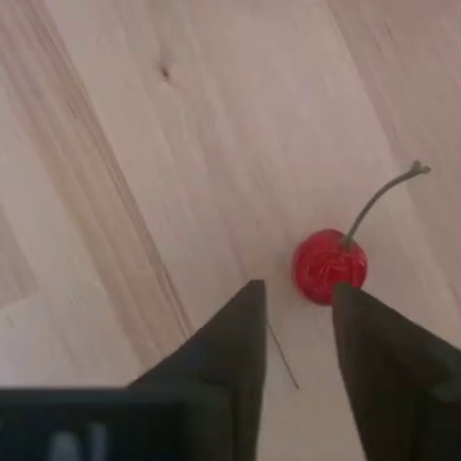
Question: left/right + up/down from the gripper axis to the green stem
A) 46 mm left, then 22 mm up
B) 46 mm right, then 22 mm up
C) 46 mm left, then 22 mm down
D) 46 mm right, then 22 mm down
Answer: B)

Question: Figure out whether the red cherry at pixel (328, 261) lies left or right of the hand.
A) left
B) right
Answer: B)

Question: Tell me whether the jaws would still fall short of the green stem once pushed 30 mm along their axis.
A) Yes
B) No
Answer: A)

